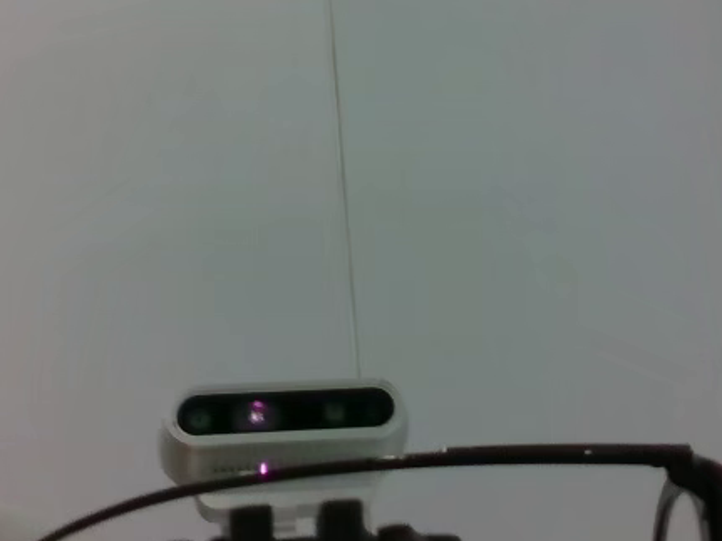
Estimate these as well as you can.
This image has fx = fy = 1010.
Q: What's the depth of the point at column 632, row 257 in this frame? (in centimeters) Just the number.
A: 85.9
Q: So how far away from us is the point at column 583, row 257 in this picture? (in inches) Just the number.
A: 33.7
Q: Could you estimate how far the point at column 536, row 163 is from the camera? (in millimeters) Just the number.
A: 859
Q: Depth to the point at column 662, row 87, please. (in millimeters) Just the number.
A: 871
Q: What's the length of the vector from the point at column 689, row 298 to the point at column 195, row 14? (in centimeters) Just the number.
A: 47.9
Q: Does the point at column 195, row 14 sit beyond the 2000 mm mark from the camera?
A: no
